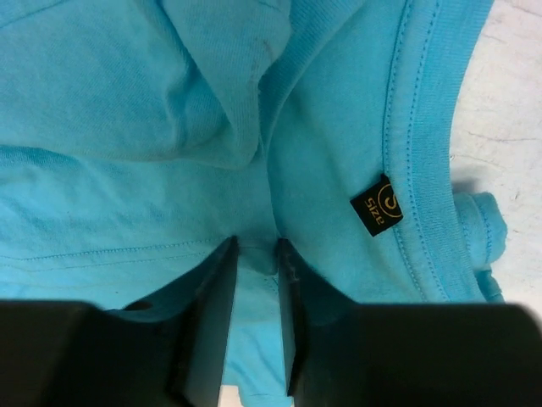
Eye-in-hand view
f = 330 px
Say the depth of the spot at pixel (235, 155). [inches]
4.3 inches
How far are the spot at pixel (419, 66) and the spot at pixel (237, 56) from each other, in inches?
2.4 inches
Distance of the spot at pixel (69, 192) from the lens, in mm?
139 millimeters
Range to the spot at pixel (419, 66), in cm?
10.4 centimeters
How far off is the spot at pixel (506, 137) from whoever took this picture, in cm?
12.0 centimeters
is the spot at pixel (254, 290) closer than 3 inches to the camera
no
